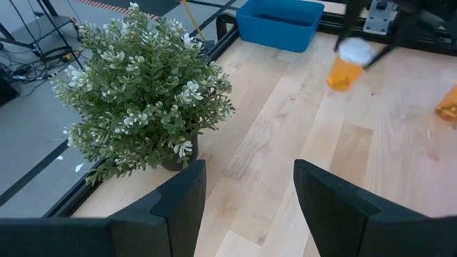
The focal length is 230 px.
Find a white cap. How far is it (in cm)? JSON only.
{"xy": [354, 49], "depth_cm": 31.0}
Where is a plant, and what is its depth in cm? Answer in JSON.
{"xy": [146, 93], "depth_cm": 22.4}
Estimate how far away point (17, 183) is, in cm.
137.1
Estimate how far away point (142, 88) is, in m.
0.223
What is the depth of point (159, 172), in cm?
36.0
